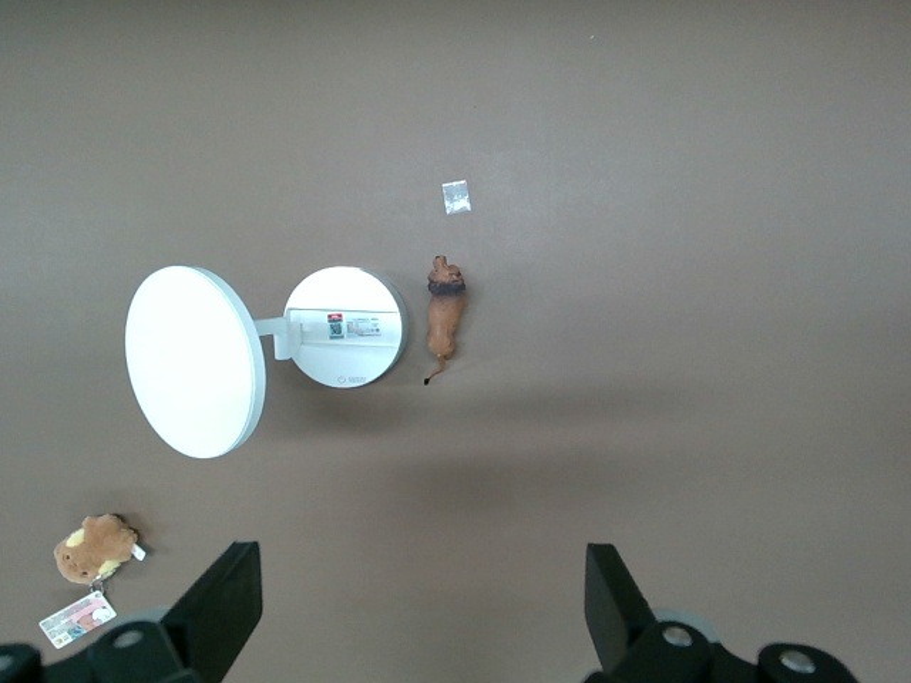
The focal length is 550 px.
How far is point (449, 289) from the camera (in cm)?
48.4
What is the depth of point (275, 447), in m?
0.583
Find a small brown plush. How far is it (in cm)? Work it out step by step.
Position in the image: (93, 551)
Endpoints: (78, 531), (114, 570)
Apparent size = √((114 - 78)² + (570 - 531)²) = 53 px
Real size ≈ 5.5 cm
Distance = focal length × real size / apparent size = 550 × 5.5 / 53 = 57.1 cm
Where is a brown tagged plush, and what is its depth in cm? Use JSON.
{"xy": [444, 281], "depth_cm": 48.1}
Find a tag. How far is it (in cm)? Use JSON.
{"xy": [64, 626], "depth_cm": 62.3}
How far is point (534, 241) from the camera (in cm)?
53.8
